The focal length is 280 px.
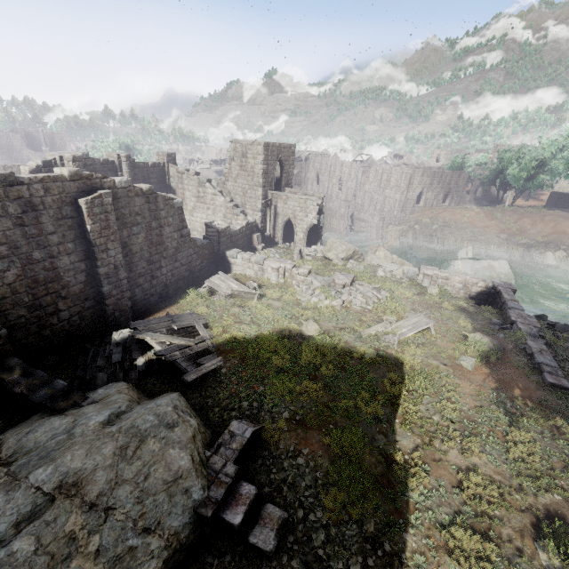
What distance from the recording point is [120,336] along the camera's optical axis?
12.8m

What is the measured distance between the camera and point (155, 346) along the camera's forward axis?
1160cm

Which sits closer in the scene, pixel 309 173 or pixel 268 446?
pixel 268 446

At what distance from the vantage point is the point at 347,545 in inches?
259

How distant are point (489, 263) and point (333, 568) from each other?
34.3 metres

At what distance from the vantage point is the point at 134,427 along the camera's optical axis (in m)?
7.28

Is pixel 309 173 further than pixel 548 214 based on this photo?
Yes

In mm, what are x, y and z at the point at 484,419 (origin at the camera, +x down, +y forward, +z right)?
(4620, 9758, 6846)

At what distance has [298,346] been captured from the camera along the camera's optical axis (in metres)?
13.5

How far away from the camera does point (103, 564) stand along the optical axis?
5496 mm

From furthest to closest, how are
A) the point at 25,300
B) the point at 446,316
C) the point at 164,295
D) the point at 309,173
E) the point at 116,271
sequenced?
1. the point at 309,173
2. the point at 164,295
3. the point at 446,316
4. the point at 116,271
5. the point at 25,300

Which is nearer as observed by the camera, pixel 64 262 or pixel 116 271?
pixel 64 262

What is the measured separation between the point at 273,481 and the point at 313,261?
18.2 metres

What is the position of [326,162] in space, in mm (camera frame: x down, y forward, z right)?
(-26479, 61625, 9147)

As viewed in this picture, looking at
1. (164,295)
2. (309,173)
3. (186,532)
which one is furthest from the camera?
(309,173)

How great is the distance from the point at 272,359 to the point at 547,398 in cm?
1060

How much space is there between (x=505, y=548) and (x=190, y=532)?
7.19 m

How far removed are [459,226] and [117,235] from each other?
152 ft

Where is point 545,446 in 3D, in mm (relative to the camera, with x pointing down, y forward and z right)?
(5079, 8906, 8169)

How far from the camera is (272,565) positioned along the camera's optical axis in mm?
6223

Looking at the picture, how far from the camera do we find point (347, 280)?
60.3 feet

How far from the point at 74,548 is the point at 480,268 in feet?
119

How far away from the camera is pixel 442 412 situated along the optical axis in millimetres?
10000
